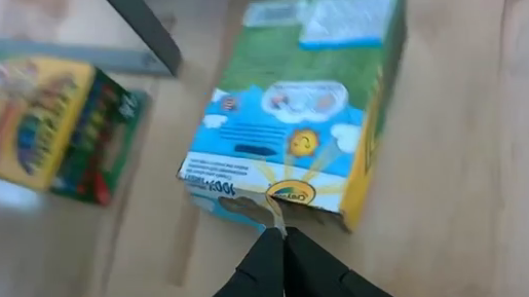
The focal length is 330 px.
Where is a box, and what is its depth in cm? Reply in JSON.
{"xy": [38, 118], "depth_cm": 17.4}
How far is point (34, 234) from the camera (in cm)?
19.1
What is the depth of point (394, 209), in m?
0.15
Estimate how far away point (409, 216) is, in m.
0.15
